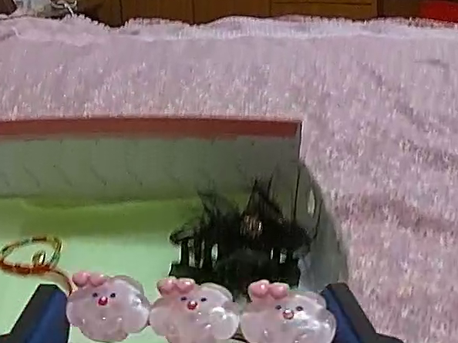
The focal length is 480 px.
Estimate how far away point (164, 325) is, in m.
0.108
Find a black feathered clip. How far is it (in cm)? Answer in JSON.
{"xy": [234, 247], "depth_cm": 26.1}
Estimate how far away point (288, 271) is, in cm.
25.1
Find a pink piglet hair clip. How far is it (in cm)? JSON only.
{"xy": [200, 317], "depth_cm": 10.6}
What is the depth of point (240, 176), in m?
0.313
